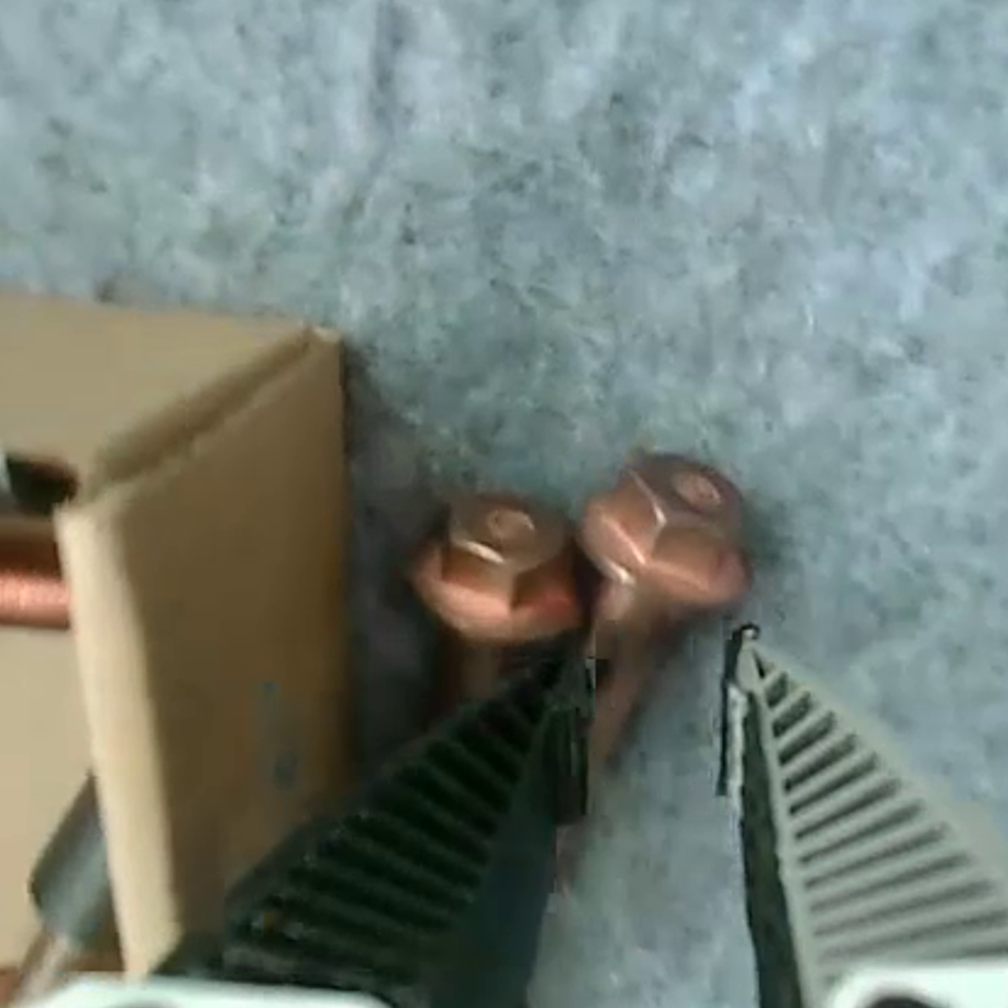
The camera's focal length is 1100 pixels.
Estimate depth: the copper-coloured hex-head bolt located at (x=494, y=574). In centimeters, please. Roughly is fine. It's roughly 12 centimeters from the lens.
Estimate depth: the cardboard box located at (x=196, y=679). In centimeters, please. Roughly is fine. It's roughly 9 centimeters from the lens.
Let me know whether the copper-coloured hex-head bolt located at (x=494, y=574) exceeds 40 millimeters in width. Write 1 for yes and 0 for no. 0
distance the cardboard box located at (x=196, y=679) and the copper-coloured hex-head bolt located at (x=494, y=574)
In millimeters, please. I get 34 millimeters.
